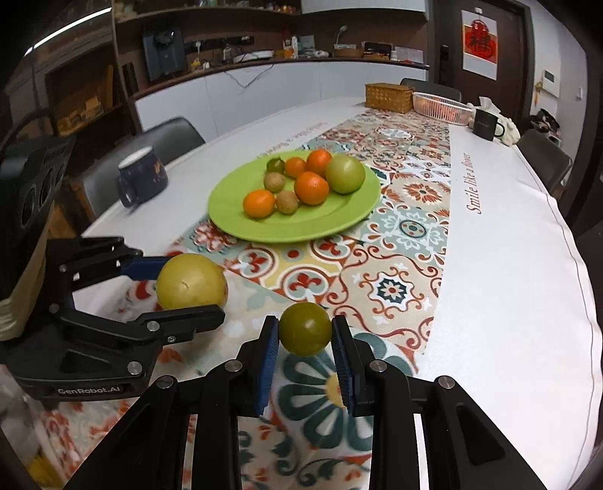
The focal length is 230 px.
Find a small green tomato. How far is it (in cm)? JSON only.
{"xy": [305, 329], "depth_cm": 10.8}
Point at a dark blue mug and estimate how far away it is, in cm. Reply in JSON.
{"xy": [143, 175], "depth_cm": 31.7}
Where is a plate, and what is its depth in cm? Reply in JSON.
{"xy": [339, 222], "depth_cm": 22.1}
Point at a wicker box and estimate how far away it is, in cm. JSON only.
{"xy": [389, 97], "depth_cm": 64.2}
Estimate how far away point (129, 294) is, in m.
0.208
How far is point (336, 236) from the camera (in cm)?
23.9
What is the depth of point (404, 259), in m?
0.210
